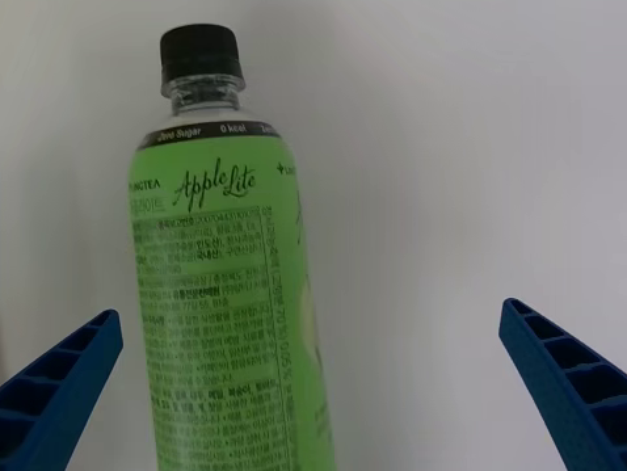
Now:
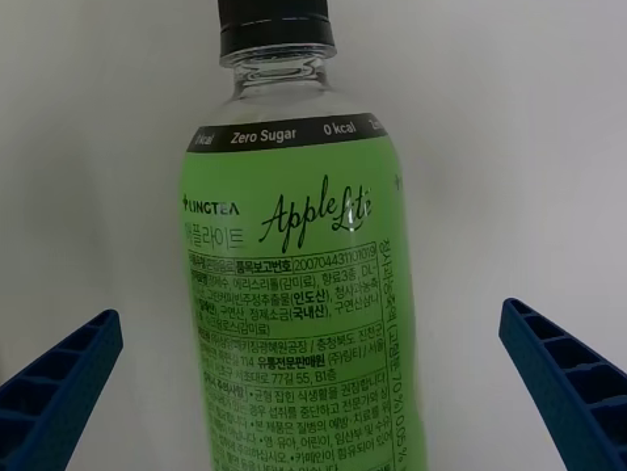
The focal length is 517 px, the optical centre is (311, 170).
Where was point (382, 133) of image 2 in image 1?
[272, 135]
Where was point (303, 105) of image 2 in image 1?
[210, 114]
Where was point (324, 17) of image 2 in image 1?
[234, 58]
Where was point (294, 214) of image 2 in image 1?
[196, 184]
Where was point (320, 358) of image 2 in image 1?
[216, 289]
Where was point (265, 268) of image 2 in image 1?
[177, 224]
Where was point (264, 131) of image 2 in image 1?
[179, 131]
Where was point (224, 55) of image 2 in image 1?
[163, 86]
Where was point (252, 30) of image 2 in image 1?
[178, 67]
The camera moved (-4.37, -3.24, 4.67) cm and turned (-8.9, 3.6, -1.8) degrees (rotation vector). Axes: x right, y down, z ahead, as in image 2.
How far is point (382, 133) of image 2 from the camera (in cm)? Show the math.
Match in image 1: (272, 135)
Lens distortion: small
Without the rotation = (272, 135) rotated by (8.9, -3.6, 1.8) degrees = (240, 50)
Shift in x = 240 − 382 = -142 px
Pixels from centre = 240 − 311 = -71 px
Depth = (focal length × move right − pixels from centre × move ahead) / shift = (517 × (-4.37) − (-71) × 4.67) / (-142) = (-2259.29 − (-331.57)) / (-142) = -1927.72 / (-142) = 13.6 cm
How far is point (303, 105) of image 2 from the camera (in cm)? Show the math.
Match in image 1: (210, 114)
Lens distortion: small
Without the rotation = (210, 114) rotated by (8.9, -3.6, 1.8) degrees = (175, 25)
Shift in x = 175 − 303 = -128 px
Pixels from centre = 175 − 311 = -136 px
Depth = (focal length × move right − pixels from centre × move ahead) / shift = (517 × (-4.37) − (-136) × 4.67) / (-128) = (-2259.29 − (-635.12)) / (-128) = -1624.17 / (-128) = 12.7 cm
